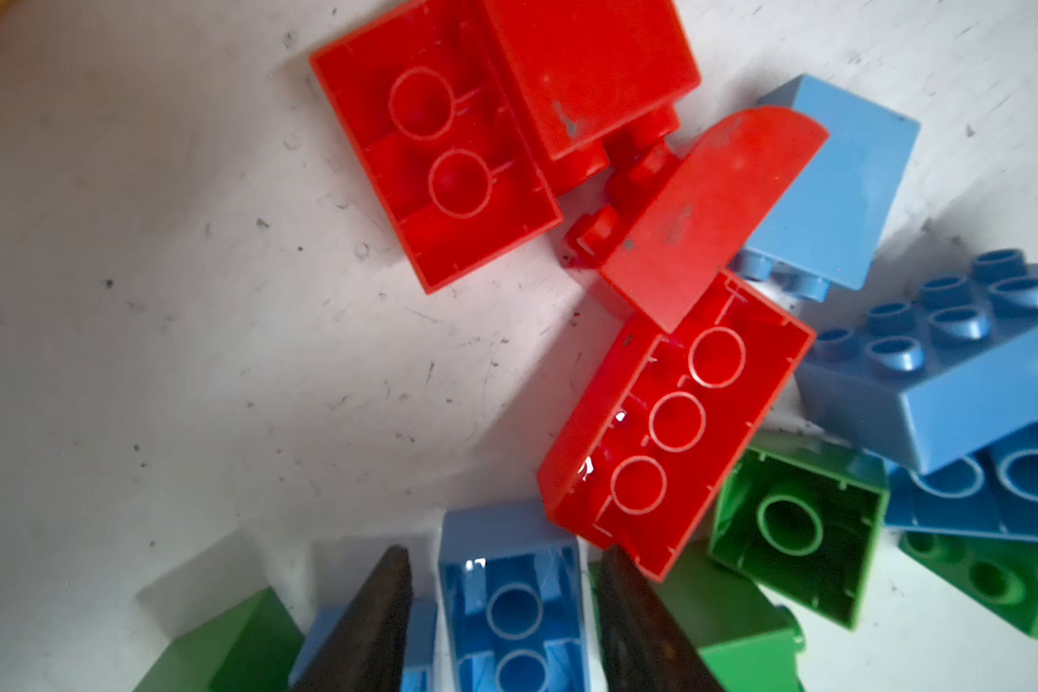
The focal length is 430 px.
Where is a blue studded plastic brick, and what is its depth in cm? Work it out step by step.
Location: (511, 561)
Edges: (446, 614), (580, 603)
Size in the image = sqrt((580 - 446)^2 + (614 - 603)^2) = 134 px
Actual size ≈ 3.1 cm
Distance from the camera = focal length * actual size / size in the image = 430 * 3.1 / 134 = 9.9 cm
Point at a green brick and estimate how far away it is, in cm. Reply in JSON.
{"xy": [803, 497], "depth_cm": 10.3}
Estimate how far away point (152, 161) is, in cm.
10.2
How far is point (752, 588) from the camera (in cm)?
10.5
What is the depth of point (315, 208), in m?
0.106
